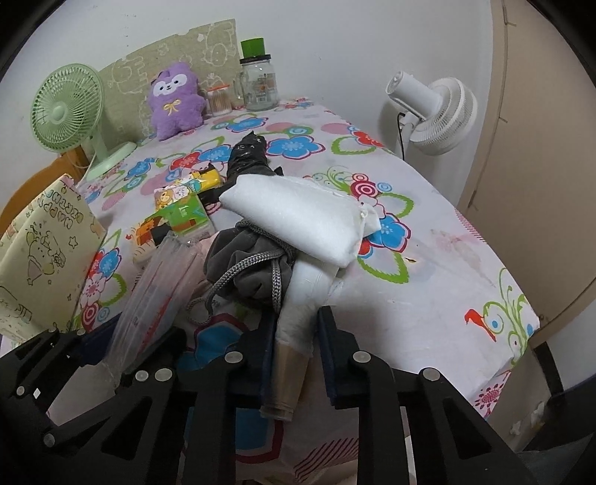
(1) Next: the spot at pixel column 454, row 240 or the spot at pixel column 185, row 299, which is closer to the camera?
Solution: spot at pixel column 185, row 299
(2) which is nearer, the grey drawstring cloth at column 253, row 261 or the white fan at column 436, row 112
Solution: grey drawstring cloth
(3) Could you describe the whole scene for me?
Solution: A table with a colourful floral cover stands against a pale wall, with a green fan, a purple plush toy and jars toward the back and a white fan off to the right. In the middle is a pile of things, including a grey drawstring item, a folded white item and some colourful packets. Black gripper parts reach in from the bottom of the picture.
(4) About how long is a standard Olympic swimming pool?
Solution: An Olympic swimming pool is 50 metres long.
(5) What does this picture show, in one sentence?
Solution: It shows a cluttered table with a flowery cover, seen from just behind a black gripper.
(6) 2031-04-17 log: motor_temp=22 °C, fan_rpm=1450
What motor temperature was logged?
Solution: The logged motor temperature was 22 °C.
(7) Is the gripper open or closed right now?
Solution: It's open.
